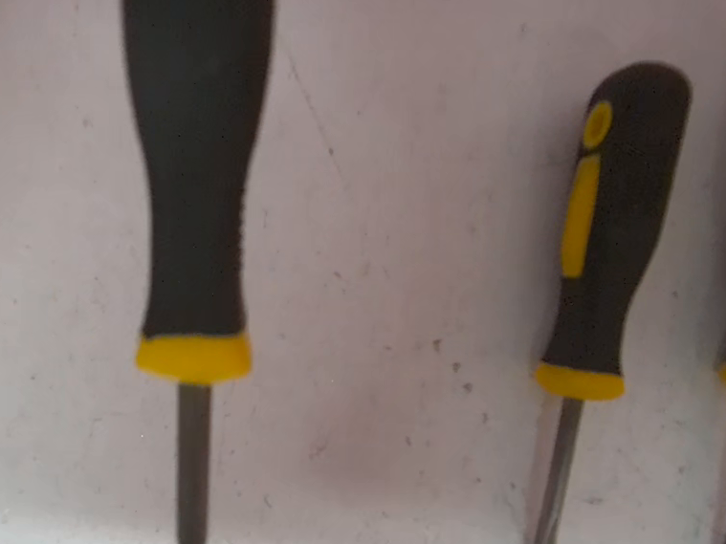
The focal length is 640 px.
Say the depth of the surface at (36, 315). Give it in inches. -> 5.3 in
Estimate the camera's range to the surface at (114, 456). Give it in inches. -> 5.4 in
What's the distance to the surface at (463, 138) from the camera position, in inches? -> 6.3 in
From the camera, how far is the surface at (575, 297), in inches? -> 5.9 in
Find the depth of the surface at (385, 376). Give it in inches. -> 6.0 in
